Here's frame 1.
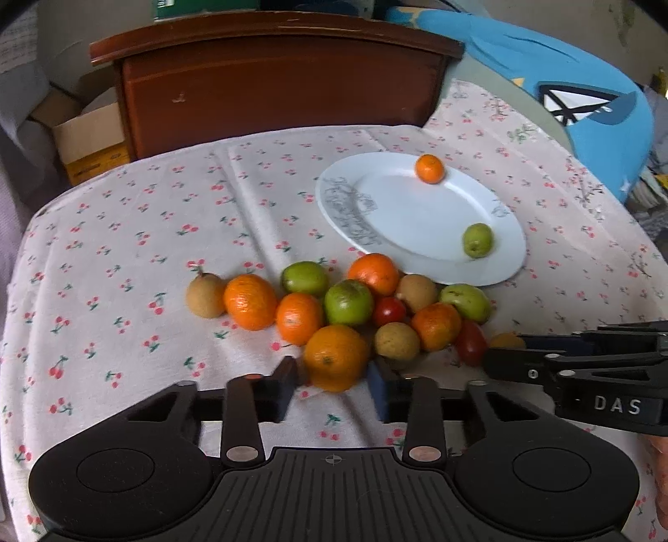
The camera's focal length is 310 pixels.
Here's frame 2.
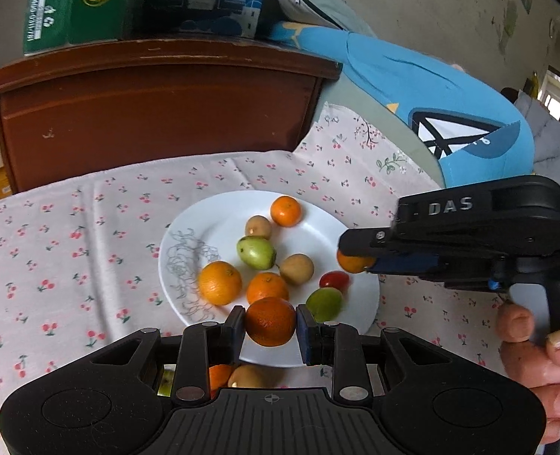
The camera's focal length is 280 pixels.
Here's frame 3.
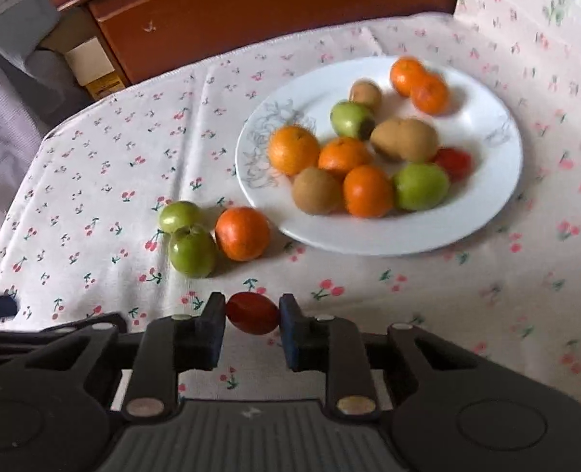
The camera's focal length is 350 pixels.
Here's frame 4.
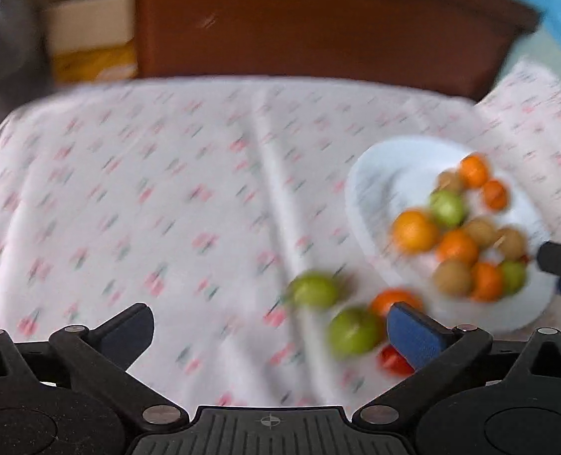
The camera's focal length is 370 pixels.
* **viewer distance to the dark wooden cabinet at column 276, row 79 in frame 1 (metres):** 0.309
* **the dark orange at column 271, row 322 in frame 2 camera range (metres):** 0.131
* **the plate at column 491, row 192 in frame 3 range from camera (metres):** 0.190
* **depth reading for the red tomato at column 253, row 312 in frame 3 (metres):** 0.136
